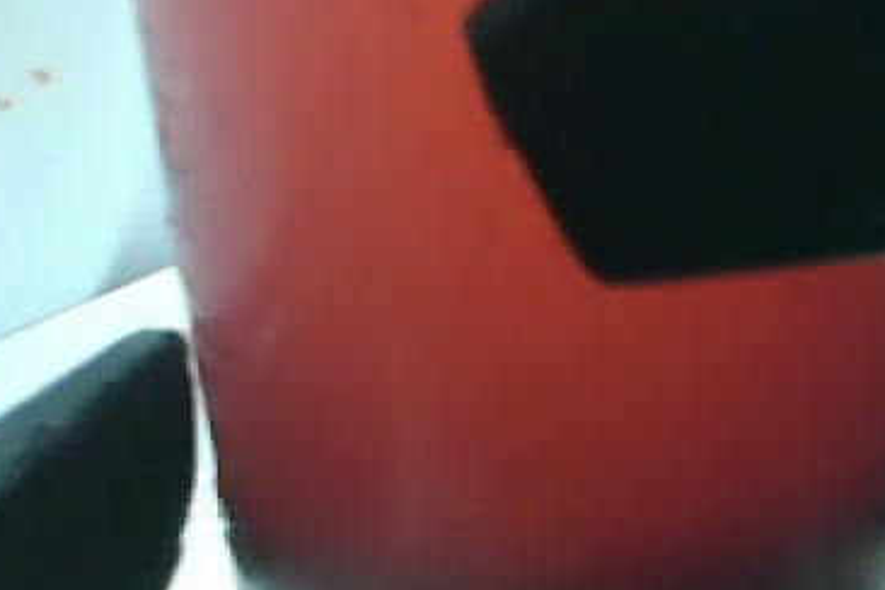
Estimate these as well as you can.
Which horizontal and vertical shift centers the end effector on the bottle seen at (535, 216) in m?
Answer: Left: 0.005 m; up: 0.038 m.
